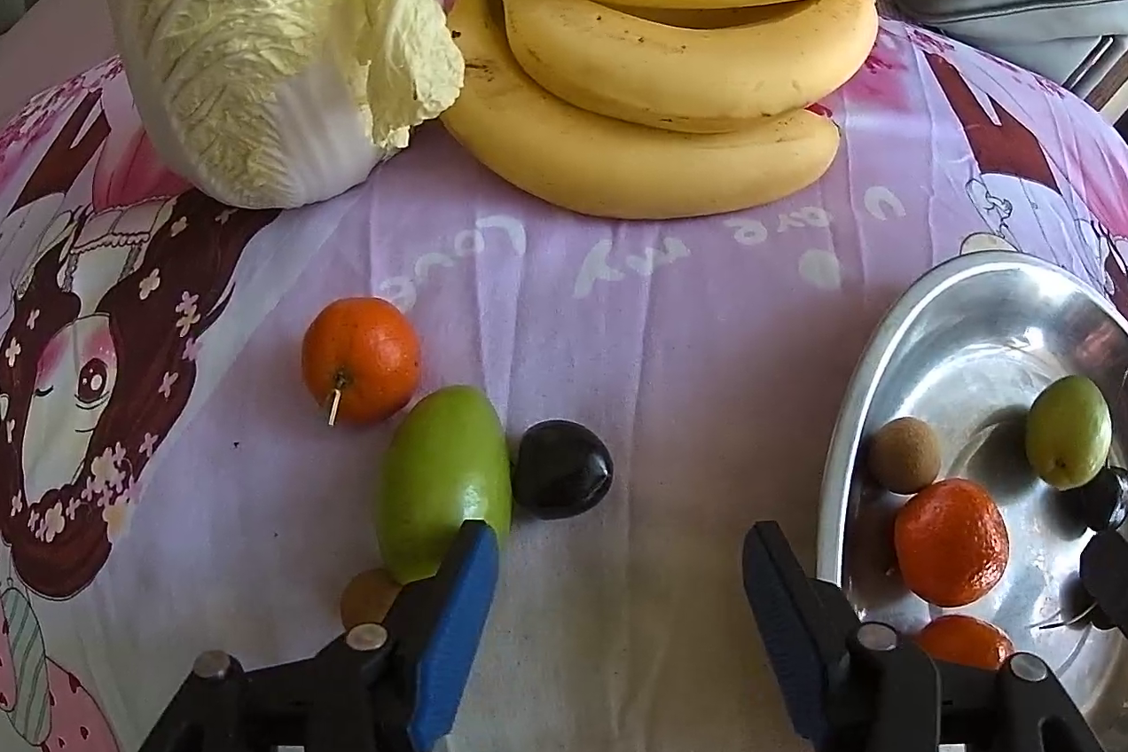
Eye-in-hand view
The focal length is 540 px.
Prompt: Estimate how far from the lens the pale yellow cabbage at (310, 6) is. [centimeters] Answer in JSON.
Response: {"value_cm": 9.2}

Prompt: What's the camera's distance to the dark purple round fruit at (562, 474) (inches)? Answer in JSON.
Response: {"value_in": 5.7}

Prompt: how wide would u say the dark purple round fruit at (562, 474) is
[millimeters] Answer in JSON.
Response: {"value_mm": 27}

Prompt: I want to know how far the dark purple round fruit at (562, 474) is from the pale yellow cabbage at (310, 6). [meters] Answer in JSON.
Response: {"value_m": 0.142}

